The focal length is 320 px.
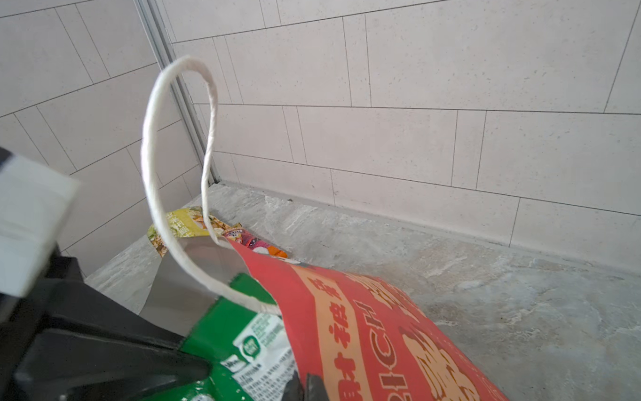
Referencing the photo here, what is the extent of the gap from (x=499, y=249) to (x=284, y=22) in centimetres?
50.2

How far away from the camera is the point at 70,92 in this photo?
0.63 meters

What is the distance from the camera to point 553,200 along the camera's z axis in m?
0.47

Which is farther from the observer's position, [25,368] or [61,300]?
[61,300]

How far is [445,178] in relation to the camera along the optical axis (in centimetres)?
54.0

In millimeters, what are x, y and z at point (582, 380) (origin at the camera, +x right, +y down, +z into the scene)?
(280, 181, 347)

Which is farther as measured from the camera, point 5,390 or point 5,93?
point 5,93

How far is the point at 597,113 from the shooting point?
0.40 meters

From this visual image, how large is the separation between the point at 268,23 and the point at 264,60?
0.07m

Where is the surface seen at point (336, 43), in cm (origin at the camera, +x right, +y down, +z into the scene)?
(2.3, -23.8, 52.6)

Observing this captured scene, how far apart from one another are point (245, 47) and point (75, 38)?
1.120 ft

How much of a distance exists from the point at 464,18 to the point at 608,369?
0.41 meters

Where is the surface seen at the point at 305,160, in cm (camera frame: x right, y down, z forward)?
(-3.5, -7.9, 69.2)

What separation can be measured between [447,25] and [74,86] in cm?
69.9

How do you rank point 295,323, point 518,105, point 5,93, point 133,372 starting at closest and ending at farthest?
1. point 295,323
2. point 133,372
3. point 518,105
4. point 5,93

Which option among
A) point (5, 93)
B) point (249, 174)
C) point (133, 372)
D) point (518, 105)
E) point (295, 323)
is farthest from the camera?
point (249, 174)

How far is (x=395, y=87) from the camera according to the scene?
0.51 meters

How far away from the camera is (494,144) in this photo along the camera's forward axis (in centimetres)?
47.5

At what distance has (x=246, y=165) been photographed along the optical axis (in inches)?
32.14

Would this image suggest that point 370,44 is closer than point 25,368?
No

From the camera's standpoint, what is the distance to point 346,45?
1.698 feet

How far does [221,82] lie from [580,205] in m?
0.69

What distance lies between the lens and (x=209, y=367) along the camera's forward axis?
161 millimetres
